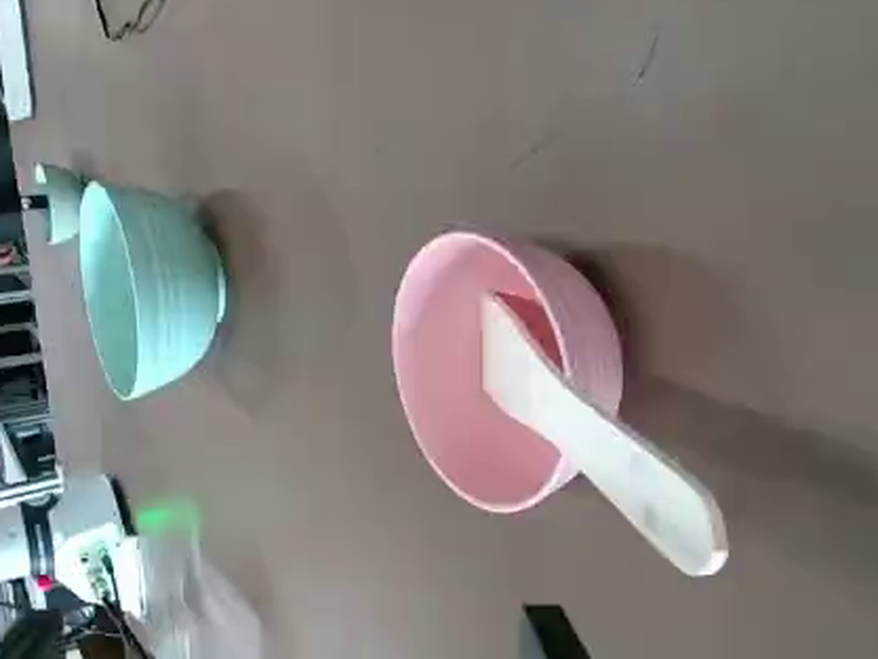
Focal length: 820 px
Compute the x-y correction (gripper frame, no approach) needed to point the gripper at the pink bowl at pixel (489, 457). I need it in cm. Right 7.5 centimetres, down 3.2 centimetres.
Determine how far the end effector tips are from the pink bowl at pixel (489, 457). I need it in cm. ~23.3 centimetres.
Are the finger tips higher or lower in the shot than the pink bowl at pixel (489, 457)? Lower.
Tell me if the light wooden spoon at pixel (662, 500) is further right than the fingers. Yes.
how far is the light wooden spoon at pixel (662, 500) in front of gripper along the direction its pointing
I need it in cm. ~6.8 centimetres.
